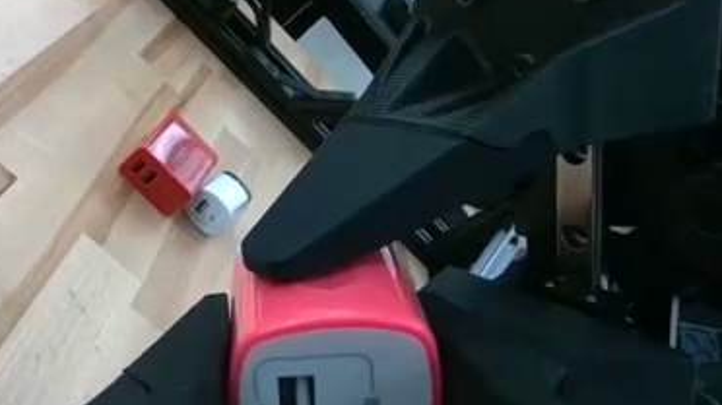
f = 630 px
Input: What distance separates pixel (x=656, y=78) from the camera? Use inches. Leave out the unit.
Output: 4.2
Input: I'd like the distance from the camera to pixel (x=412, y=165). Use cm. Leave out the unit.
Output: 9.8
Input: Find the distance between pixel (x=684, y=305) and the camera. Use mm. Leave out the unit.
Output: 150
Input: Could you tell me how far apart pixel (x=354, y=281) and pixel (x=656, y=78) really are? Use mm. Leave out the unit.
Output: 59
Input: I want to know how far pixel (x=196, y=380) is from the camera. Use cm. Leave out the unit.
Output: 7.0
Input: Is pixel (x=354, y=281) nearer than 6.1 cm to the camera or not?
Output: No
